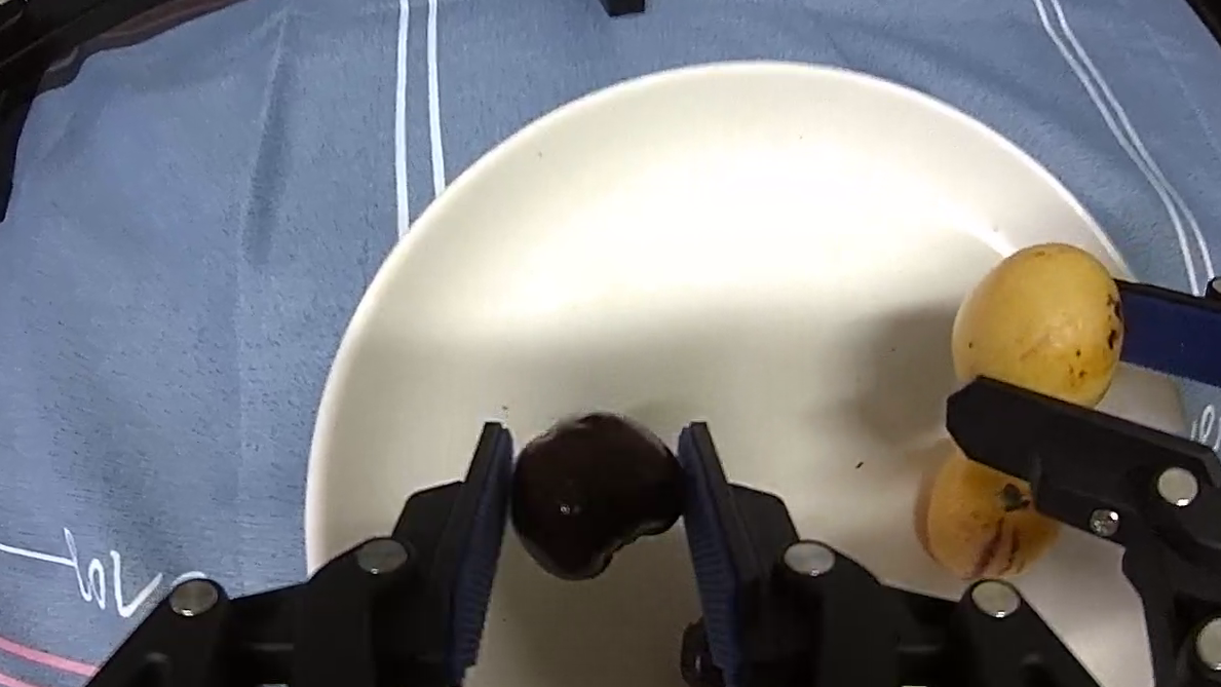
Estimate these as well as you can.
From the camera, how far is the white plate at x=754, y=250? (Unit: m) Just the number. 0.183
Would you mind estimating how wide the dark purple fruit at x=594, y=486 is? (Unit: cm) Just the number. 3.1
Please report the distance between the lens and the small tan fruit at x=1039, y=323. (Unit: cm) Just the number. 8.9
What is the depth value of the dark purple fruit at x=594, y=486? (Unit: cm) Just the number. 10.5
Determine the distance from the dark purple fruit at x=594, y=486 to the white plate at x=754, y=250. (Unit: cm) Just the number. 10.2
